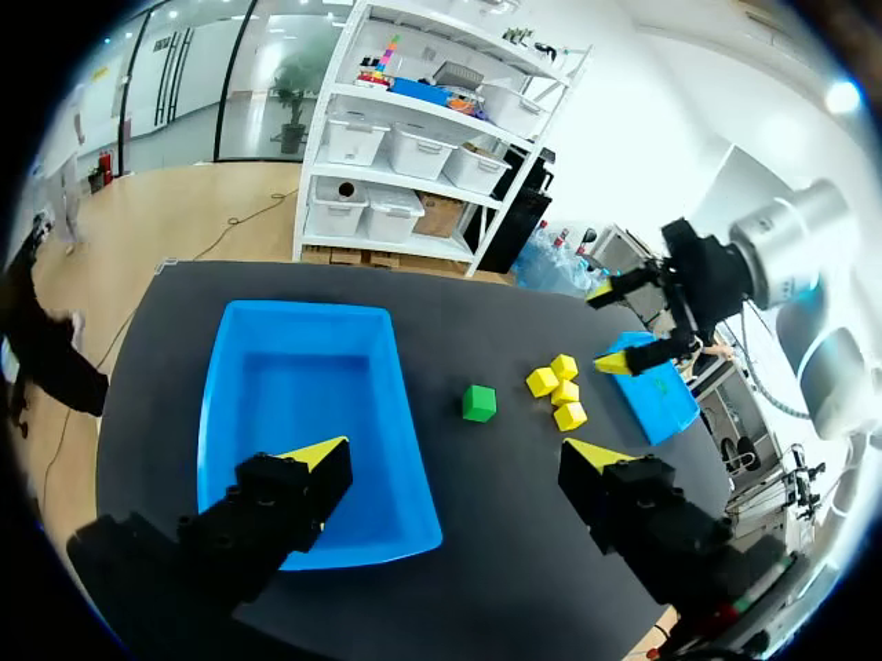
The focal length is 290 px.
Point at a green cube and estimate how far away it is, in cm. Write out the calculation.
Position in the image: (478, 402)
Endpoints: (479, 386), (479, 422)
Apparent size = 422 - 386 = 36 px
Actual size ≈ 4.2 cm
Distance = focal length * actual size / apparent size = 290 * 4.2 / 36 = 33.8 cm
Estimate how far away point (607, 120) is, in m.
1.560
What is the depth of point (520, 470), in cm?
30.6
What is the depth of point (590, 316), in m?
0.655
